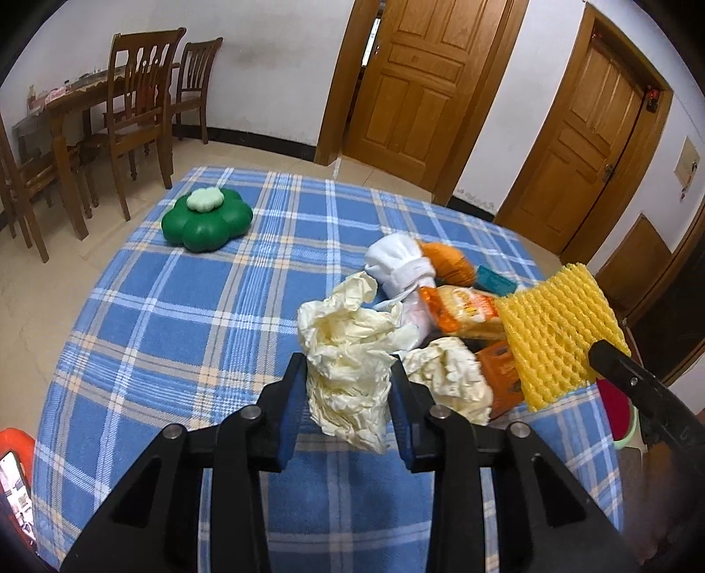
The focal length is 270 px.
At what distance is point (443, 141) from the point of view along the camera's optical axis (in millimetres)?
1623

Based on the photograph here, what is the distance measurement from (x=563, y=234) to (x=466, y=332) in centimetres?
245.0

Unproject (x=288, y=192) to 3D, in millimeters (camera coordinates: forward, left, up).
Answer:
(333, 80, 130)

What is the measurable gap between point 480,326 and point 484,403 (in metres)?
0.06

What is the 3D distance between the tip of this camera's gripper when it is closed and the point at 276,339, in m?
0.08

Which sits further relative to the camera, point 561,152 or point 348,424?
point 561,152

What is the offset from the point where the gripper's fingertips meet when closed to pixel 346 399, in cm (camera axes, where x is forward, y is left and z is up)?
(-3.0, 0.1, -0.8)

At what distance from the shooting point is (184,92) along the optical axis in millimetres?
1448

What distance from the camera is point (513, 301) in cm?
14.4

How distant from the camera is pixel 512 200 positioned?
5.132 feet

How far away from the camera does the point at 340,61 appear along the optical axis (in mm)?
1235

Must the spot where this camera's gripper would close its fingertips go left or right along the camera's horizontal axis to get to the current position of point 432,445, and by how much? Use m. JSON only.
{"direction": "right", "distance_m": 0.024}

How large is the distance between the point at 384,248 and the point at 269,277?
0.335 ft

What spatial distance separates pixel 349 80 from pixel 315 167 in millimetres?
681

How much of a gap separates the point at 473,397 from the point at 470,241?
0.919 ft

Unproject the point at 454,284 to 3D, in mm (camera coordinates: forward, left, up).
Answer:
(234, -95, 6)

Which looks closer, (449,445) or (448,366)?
(449,445)

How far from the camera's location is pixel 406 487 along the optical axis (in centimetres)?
13.5

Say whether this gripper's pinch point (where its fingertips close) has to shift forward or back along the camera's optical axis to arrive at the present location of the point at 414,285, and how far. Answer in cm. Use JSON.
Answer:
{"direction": "forward", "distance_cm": 8.4}

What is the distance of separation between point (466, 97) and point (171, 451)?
202.7 cm

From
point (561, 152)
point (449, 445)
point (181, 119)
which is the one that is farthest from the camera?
point (181, 119)

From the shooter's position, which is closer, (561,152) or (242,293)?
(242,293)

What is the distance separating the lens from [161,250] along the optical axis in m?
0.22

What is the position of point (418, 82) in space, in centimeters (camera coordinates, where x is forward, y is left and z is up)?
(142.7, -47.7, 145.1)

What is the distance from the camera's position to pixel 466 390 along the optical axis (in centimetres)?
14.0

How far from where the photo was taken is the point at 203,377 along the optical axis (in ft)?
0.51

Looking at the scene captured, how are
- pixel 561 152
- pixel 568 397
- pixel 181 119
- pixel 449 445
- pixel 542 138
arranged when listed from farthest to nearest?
pixel 181 119, pixel 561 152, pixel 542 138, pixel 568 397, pixel 449 445
